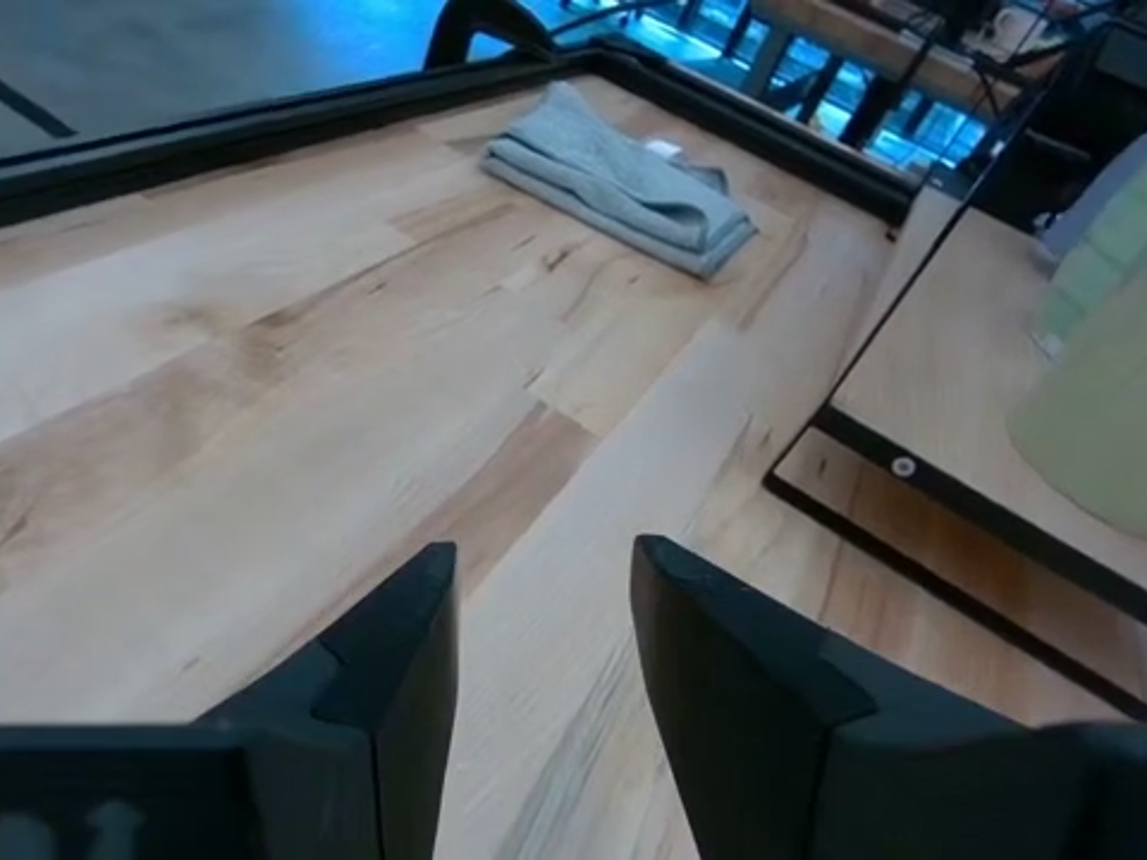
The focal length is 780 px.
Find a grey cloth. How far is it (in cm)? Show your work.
Location: (658, 201)
Endpoints: (515, 122), (745, 240)
Span in the image = sqrt((745 - 515)**2 + (240 - 122)**2) = 259 px
True span ~ 16.3 cm
Distance = focal length * true span / span in the image = 780 * 16.3 / 259 = 49.1 cm
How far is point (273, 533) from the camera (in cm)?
22.8
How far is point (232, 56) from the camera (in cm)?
271.7
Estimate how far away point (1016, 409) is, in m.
0.319
